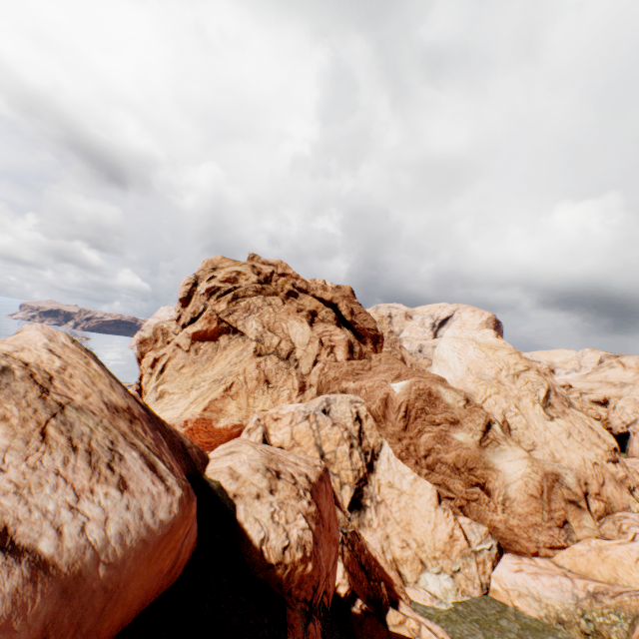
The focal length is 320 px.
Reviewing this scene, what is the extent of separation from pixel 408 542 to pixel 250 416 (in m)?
18.0

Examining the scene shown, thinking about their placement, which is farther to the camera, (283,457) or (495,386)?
(495,386)

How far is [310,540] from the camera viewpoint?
661 cm

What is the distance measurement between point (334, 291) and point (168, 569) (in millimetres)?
53218

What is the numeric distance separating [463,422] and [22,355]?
29.3 metres

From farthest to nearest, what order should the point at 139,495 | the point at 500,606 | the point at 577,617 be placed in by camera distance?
the point at 500,606, the point at 577,617, the point at 139,495

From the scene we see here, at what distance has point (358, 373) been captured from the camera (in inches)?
1437

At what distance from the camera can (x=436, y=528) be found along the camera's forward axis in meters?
23.4

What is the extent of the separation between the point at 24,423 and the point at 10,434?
217 millimetres

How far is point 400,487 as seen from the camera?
1024 inches

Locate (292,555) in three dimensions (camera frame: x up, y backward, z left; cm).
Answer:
(-457, -618, 53)

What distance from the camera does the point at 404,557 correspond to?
866 inches

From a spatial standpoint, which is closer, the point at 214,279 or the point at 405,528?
the point at 405,528

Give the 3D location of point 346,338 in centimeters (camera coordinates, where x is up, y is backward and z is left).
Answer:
(-270, -4438, -381)

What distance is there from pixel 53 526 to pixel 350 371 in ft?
115

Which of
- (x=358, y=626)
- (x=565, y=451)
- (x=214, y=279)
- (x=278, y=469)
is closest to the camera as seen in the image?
(x=278, y=469)

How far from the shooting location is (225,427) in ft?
105

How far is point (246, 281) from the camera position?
43.1m

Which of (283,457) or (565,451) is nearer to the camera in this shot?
(283,457)

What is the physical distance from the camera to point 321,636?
6402mm

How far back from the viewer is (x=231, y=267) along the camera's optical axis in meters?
45.7

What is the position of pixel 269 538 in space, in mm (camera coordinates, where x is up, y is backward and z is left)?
(-4263, -6215, 981)

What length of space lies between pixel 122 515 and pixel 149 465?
751 mm
